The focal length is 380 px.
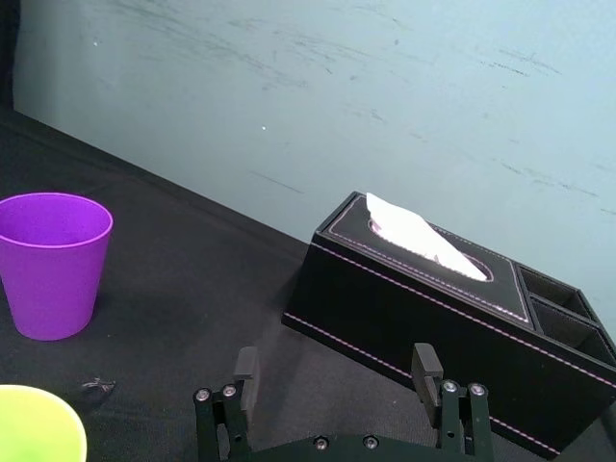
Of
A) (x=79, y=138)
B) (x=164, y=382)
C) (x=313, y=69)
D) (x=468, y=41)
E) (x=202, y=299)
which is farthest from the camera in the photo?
(x=79, y=138)

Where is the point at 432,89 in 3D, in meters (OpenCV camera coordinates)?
(0.188, -0.230, 0.585)

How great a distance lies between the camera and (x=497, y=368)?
275 millimetres

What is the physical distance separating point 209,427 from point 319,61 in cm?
60.8

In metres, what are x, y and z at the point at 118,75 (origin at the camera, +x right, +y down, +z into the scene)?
(-0.392, -0.328, 0.763)

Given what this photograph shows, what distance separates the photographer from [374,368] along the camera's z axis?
0.313m

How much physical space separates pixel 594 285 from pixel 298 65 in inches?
23.96

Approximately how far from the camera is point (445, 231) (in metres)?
0.368

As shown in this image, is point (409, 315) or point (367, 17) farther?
point (367, 17)

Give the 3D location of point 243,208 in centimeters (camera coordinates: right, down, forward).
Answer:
(-13.8, -5.8, 77.5)

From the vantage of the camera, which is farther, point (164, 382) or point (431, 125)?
point (431, 125)

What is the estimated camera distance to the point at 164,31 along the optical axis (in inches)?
27.45

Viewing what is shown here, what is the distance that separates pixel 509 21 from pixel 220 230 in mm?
489

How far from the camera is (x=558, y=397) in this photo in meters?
0.268

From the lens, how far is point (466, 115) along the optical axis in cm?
58.3

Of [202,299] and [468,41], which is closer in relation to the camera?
[202,299]

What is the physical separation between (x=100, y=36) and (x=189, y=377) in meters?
0.773

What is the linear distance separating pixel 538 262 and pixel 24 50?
3.638ft

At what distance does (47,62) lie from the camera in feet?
2.649

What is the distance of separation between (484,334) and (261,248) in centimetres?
24.2

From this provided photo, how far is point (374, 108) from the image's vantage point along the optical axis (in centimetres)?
62.2

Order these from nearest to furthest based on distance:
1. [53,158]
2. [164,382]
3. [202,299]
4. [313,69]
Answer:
[164,382] < [202,299] < [53,158] < [313,69]

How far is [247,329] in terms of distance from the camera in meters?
0.312
